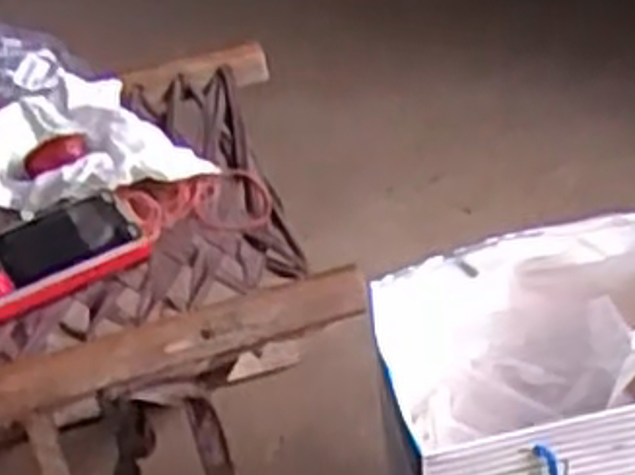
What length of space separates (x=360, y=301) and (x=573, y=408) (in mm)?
124

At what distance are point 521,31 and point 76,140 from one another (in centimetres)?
84.7

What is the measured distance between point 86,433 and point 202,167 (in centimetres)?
32.2

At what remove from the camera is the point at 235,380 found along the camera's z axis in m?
0.991

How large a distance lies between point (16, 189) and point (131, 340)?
153mm

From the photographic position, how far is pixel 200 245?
699 millimetres

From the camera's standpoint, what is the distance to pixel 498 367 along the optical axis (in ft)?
2.070

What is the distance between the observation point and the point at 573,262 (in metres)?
0.709

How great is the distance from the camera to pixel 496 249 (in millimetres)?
688

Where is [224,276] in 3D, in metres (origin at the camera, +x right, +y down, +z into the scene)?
(-0.049, 0.021, 0.667)

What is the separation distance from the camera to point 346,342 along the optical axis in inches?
38.30

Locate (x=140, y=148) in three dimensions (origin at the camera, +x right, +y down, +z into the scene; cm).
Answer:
(-9.6, -4.9, 69.7)

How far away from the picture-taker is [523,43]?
1.419m

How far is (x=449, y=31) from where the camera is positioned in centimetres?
145.2

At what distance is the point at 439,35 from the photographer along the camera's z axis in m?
1.457

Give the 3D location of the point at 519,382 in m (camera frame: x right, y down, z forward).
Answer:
(0.105, 0.076, 0.625)
